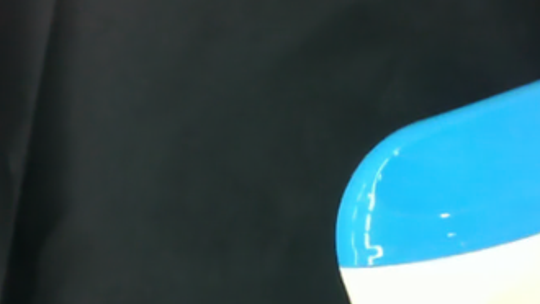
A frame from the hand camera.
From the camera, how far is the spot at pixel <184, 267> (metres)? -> 0.291 metres
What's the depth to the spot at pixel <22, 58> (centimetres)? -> 29.5 centimetres
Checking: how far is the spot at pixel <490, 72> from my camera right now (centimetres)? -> 29.3 centimetres
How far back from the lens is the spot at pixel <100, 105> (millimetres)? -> 294 millimetres
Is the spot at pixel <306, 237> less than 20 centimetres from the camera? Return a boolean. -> false
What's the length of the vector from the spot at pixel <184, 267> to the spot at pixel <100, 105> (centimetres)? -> 7.1 centimetres
